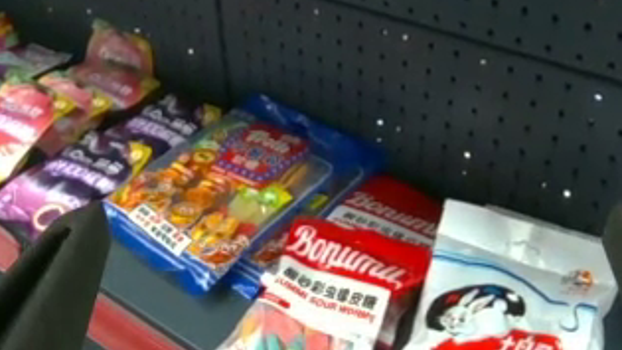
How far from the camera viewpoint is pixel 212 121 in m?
0.739

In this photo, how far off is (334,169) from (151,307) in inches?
8.71

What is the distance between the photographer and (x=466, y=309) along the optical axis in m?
0.485

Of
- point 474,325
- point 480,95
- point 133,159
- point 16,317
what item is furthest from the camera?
point 133,159

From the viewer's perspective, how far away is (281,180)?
62.7cm

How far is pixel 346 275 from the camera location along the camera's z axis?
52.0 cm

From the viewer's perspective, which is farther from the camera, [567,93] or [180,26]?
[180,26]

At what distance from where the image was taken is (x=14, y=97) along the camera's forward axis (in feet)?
2.475

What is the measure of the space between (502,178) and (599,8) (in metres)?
0.175

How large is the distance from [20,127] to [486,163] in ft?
1.616

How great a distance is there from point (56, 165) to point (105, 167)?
0.055 metres

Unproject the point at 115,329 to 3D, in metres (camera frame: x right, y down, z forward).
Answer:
(-0.170, 0.135, 0.557)

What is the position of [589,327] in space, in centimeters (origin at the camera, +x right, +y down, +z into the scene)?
(20.5, 11.2, 47.1)

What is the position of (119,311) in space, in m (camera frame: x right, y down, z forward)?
(-0.164, 0.118, 0.553)

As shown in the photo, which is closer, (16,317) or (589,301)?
(16,317)

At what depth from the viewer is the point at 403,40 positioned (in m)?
0.594

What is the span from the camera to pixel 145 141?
28.19 inches

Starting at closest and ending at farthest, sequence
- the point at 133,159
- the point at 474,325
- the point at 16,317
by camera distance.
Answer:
1. the point at 16,317
2. the point at 474,325
3. the point at 133,159

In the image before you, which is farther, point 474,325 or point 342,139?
point 342,139

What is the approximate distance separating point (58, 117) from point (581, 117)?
0.532 metres

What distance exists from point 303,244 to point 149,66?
401 mm

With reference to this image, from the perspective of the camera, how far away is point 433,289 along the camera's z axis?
50.2cm

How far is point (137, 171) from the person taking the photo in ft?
2.219
